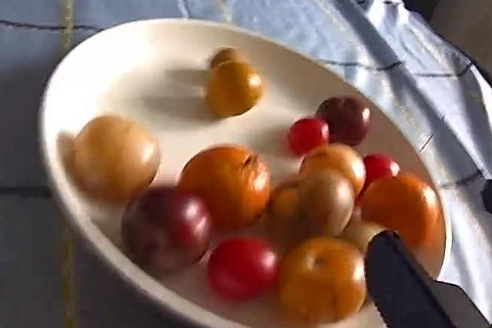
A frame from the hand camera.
Would moving the tomato seen at 243,267 rightward in the camera view bring it horizontally closer to the brownish round fruit seen at 116,154?
=> No.
After mirroring the image left-to-right, is the white bowl seen at 146,72 on the right or left side?
=> Right.
Which side of the frame, left or right, would you cut away to lose the brownish round fruit seen at 116,154 while keeping the tomato seen at 243,267?
=> Left.
